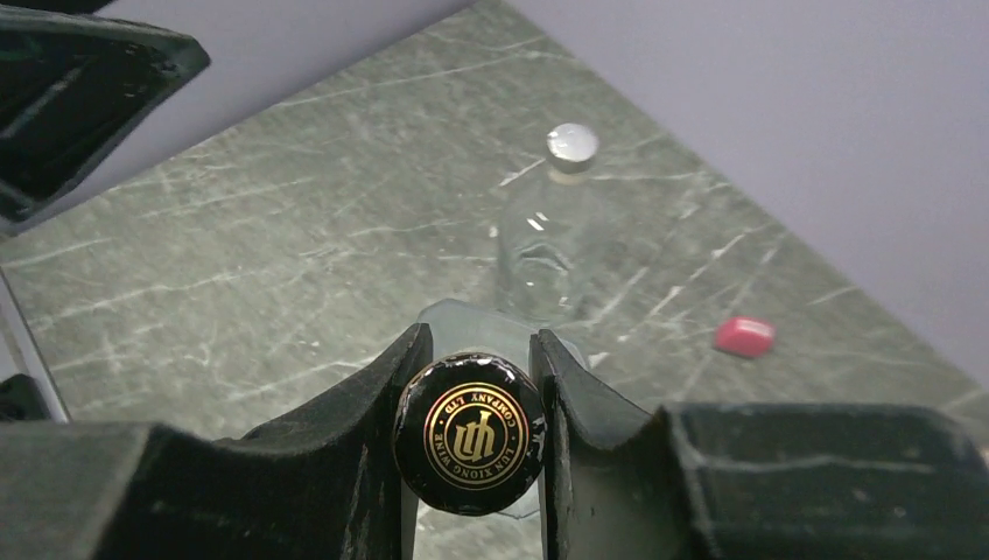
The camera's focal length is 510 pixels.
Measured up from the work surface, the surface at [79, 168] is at 0.34 m.
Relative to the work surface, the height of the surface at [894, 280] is 0.03 m.
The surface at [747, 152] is 0.04 m above the work surface.
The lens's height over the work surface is 0.49 m.
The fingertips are 0.35 m off the work surface.
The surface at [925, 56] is 0.22 m above the work surface.
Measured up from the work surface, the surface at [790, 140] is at 0.09 m.
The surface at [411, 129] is 0.00 m above the work surface.
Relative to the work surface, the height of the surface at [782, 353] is 0.00 m.
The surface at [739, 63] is 0.12 m above the work surface.
